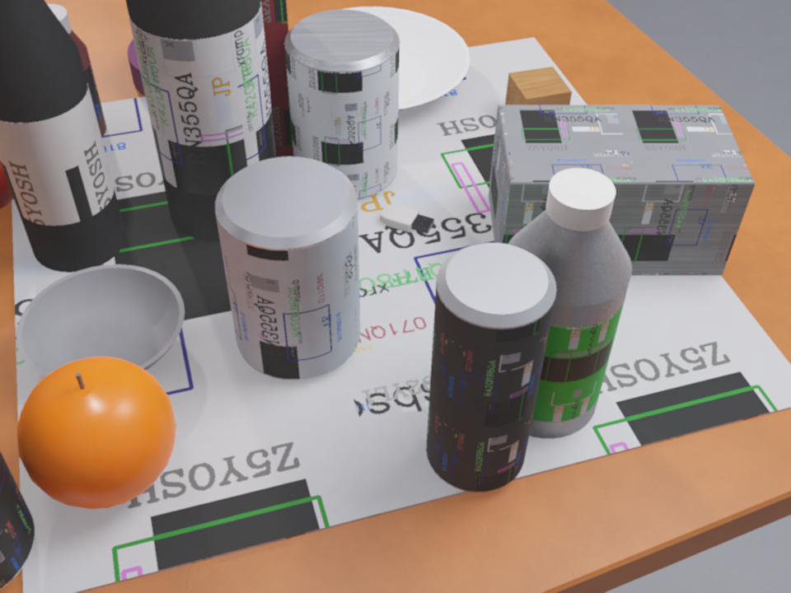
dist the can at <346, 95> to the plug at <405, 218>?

3.7 inches

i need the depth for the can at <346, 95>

23.3 inches

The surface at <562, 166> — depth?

22.1 inches

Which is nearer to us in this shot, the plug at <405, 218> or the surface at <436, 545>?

the surface at <436, 545>

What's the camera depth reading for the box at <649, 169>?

22.1 inches

